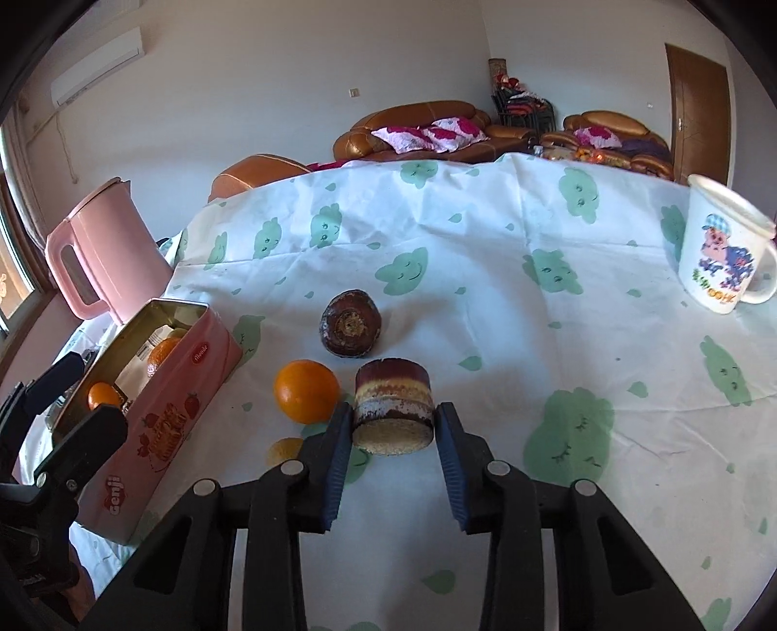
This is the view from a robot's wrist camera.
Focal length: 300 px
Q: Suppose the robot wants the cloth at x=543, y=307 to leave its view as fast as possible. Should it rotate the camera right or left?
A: Left
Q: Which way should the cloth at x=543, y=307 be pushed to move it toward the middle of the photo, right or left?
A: Left
